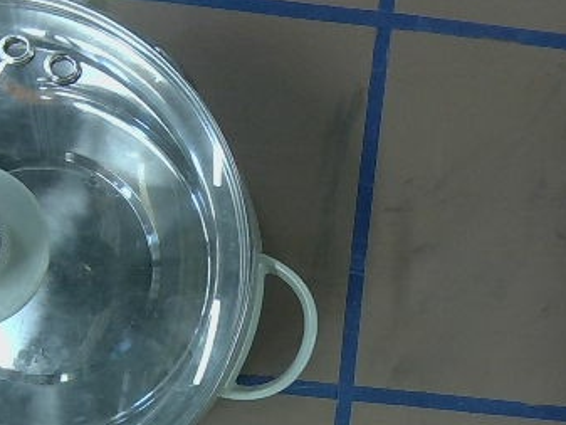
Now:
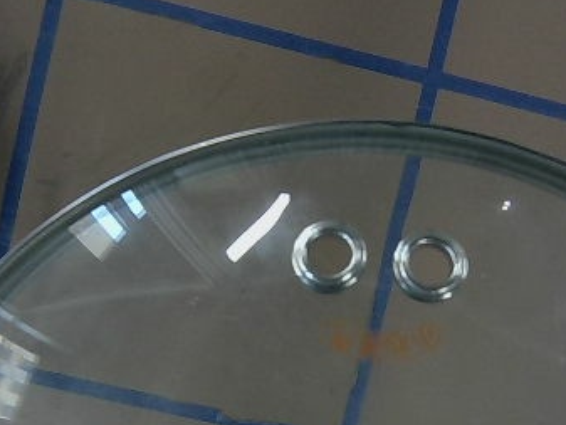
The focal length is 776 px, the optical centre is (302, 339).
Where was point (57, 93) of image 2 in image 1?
[395, 123]
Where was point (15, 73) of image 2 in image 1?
[354, 109]
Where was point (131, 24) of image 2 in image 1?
[457, 49]
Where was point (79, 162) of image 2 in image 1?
[422, 186]
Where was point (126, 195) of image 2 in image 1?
moved
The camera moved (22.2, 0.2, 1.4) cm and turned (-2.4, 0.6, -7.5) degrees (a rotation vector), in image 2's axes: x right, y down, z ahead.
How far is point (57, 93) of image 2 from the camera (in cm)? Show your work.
Same point in image 1: (395, 123)
Lens distortion: small
With the camera's turn undone = (395, 123) rotated by (2.4, -0.6, 7.5) degrees = (418, 102)
Parallax in x = 418 - 57 = 361 px
Pixels from centre = 418 - 302 = 116 px
Depth = (focal length * move right - pixels from centre * move ahead) / parallax = (776 * 22.2 - 116 * 1.4) / 361 = (17227.2 - 162.4) / 361 = 17064.8 / 361 = 47.3 cm
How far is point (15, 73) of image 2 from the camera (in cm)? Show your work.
Same point in image 1: (354, 109)
Lens distortion: small
With the camera's turn undone = (354, 109) rotated by (2.4, -0.6, 7.5) degrees = (379, 82)
Parallax in x = 379 - 15 = 364 px
Pixels from centre = 379 - 302 = 77 px
Depth = (focal length * move right - pixels from centre * move ahead) / parallax = (776 * 22.2 - 77 * 1.4) / 364 = (17227.2 - 107.8) / 364 = 17119.4 / 364 = 47.0 cm
